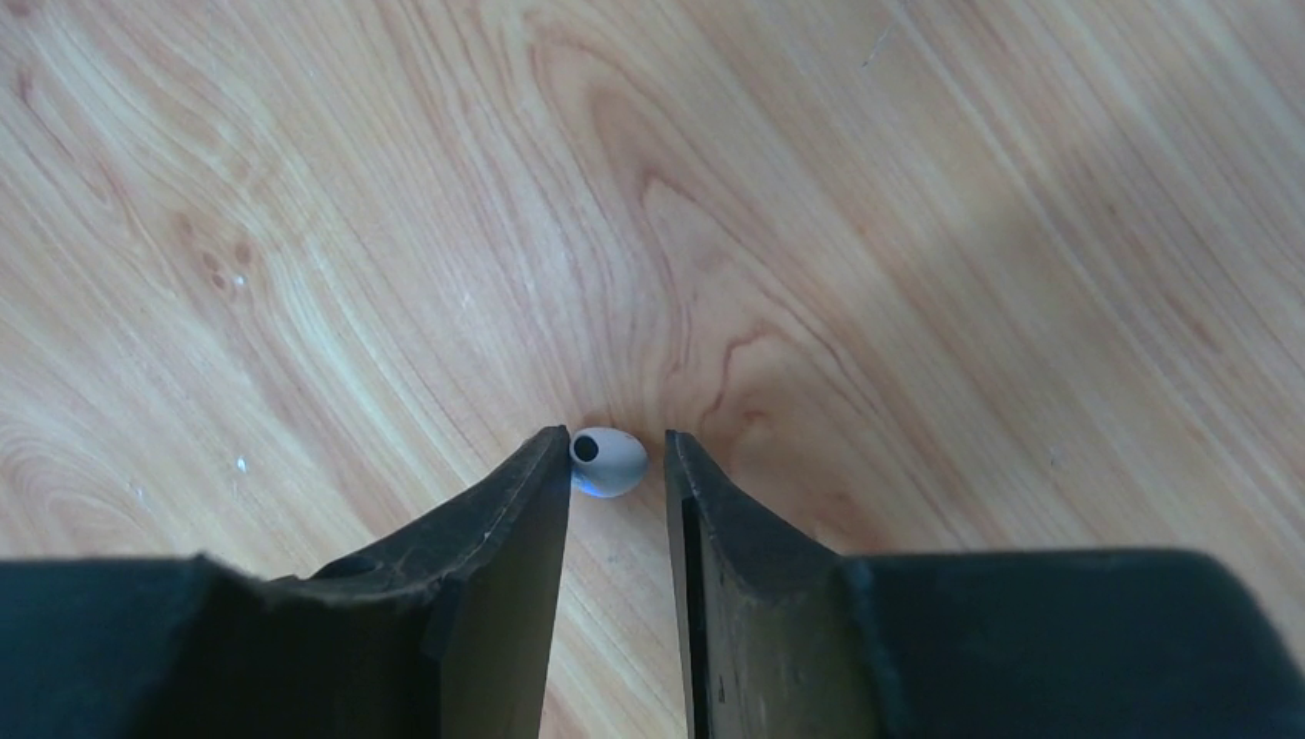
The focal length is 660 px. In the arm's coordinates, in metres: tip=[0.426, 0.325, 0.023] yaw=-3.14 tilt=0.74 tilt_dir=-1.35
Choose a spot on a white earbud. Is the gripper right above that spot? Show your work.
White earbud: pixel (610, 462)
Spot straight below the gripper: (619, 445)
Gap right in the picture ~ -0.001 m
Gap up in the picture ~ -0.003 m
Picture right, in the arm's axes = (cos(yaw), sin(yaw)) = (cos(-3.14), sin(-3.14)) = (-1.000, -0.002)
Picture up, in the arm's axes = (-sin(yaw), cos(yaw)) = (0.002, -1.000)
Move = gap right * picture right + gap up * picture up = -0.001 * (-1.000, -0.002) + (-0.003) * (0.002, -1.000) = (0.001, 0.003) m
New position = tip + move = (0.426, 0.325) + (0.001, 0.003) = (0.427, 0.328) m
Distance to move = sqrt(0.001**2 + 0.003**2) = 0.003 m
Lined up (within 0.02 m)? 0.003 < 0.02, so yes
